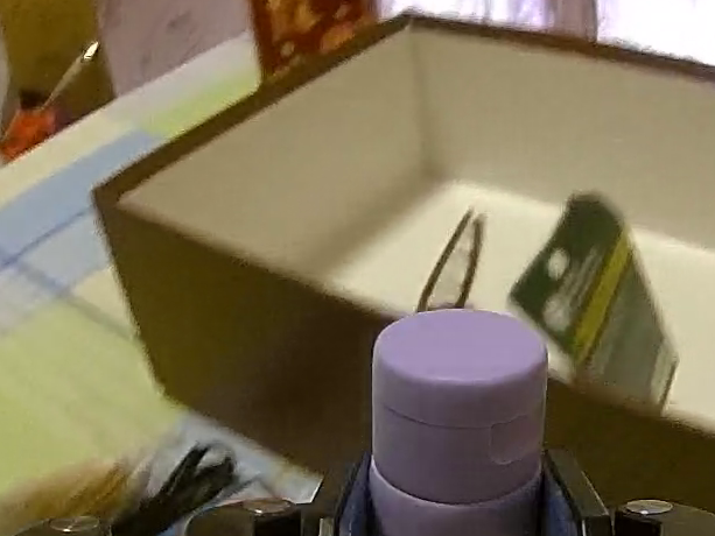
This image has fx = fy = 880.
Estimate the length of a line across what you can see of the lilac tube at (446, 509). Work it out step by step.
True size ≈ 2.3 cm
Endpoints: (372, 507), (537, 512)
Size in pixels = √((537 - 372)² + (512 - 507)²) = 165 px
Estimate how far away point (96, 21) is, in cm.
125.3
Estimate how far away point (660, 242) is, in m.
0.50
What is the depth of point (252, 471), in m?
0.38
